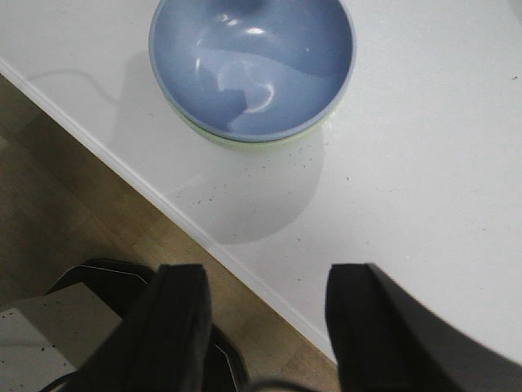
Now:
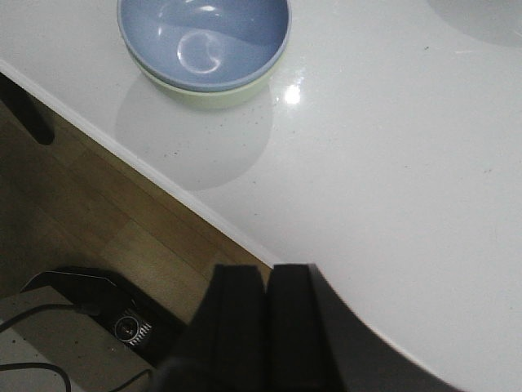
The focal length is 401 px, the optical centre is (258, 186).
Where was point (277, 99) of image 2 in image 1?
[330, 137]
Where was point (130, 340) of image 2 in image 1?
hidden
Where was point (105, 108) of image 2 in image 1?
[136, 142]
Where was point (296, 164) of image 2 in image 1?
[348, 219]
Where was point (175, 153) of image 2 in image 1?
[211, 200]
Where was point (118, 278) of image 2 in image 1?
[150, 273]
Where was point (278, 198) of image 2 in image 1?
[326, 259]
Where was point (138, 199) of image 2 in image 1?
hidden
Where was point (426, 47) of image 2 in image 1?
[512, 78]
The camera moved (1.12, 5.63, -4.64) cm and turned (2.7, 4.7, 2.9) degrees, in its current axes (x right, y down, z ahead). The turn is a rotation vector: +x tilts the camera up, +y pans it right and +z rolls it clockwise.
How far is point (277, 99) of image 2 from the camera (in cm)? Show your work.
Match in image 1: (330, 137)
Lens distortion: small
Corrected for the turn = (330, 137) rotated by (-2.7, -4.7, -2.9) degrees = (294, 154)
Disparity in y = 154 − 99 = 55 px
Pixels from centre = 154 − 186 = -32 px
Depth = (focal length × move down − pixels from centre × move ahead) ÷ disparity = (401 × 5.63 − (-32) × (-4.64)) ÷ 55 = (2257.63 − 148.48) ÷ 55 = 2109.15 ÷ 55 = 38.3 cm
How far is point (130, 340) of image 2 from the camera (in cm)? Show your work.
Match in image 1: hidden, so can't triangulate
Depth ≈ 93.6 cm
